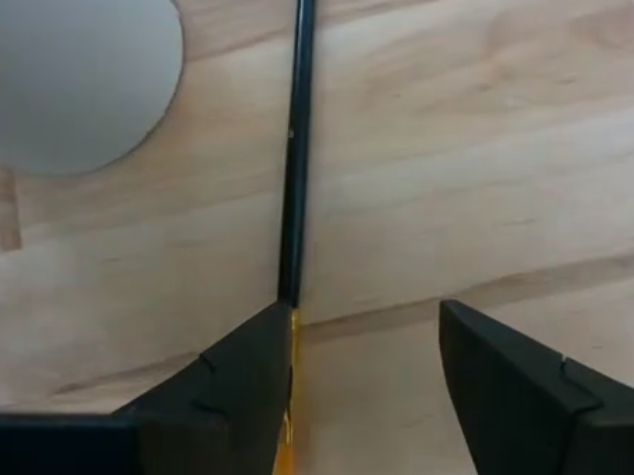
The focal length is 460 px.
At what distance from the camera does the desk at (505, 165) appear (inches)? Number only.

5.1

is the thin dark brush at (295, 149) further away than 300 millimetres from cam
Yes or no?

No.

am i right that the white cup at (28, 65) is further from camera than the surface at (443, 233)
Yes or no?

No.

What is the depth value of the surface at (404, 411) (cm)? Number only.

12.6

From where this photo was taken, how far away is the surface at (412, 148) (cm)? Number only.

13.4

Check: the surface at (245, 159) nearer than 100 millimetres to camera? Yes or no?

No.

